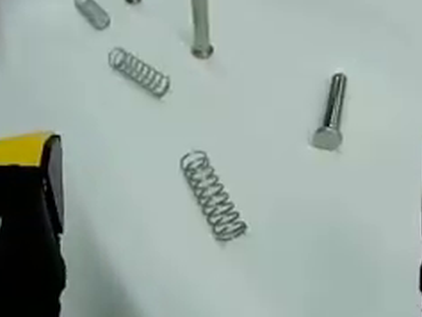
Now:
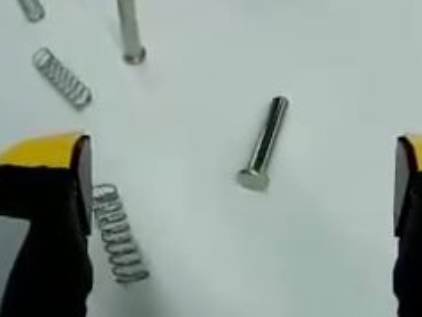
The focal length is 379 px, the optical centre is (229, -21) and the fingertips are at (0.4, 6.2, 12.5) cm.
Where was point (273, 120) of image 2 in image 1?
[335, 92]
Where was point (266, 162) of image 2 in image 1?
[337, 123]
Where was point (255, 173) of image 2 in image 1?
[331, 130]
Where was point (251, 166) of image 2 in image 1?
[326, 126]
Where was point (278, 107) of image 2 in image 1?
[338, 82]
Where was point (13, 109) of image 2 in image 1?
[92, 101]
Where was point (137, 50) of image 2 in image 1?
[206, 46]
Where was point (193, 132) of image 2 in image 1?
[266, 107]
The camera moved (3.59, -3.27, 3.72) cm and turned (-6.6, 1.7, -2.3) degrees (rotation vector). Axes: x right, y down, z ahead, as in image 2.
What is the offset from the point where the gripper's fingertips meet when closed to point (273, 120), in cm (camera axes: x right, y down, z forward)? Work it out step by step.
Match in image 1: (335, 92)
Lens distortion: noticeable, but triangulation still works here
Without the rotation = (335, 92) rotated by (6.6, -1.7, 2.3) degrees = (317, 49)
Shift in y = 49 − 120 = -71 px
Pixels from centre = 49 − (-21) = 70 px
Depth = (focal length × move down − pixels from centre × move ahead) ÷ shift = (379 × (-3.27) − 70 × 3.72) ÷ (-71) = (-1239.33 − 260.4) ÷ (-71) = -1499.73 ÷ (-71) = 21.1 cm
Right of the camera ≈ 2.6 cm
Down from the camera ≈ 8.3 cm
Offset = (right, down, depth) − fingertips = (2.6, 8.3, 21.1) − (0.4, 6.2, 12.5) = (2.2, 2.1, 8.6) cm
Between the fingers? no
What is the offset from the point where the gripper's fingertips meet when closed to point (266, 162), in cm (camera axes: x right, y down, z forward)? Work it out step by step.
Match in image 1: (337, 123)
Lens distortion: noticeable, but triangulation still works here
Without the rotation = (337, 123) rotated by (6.6, -1.7, 2.3) degrees = (317, 78)
Shift in y = 78 − 162 = -84 px
Pixels from centre = 78 − (-21) = 99 px
Depth = (focal length × move down − pixels from centre × move ahead) ÷ shift = (379 × (-3.27) − 99 × 3.72) ÷ (-84) = (-1239.33 − 368.28) ÷ (-84) = -1607.61 ÷ (-84) = 19.1 cm
Right of the camera ≈ 2.0 cm
Down from the camera ≈ 10.1 cm
Offset = (right, down, depth) − fingertips = (2.0, 10.1, 19.1) − (0.4, 6.2, 12.5) = (1.6, 3.9, 6.6) cm
Between the fingers? no
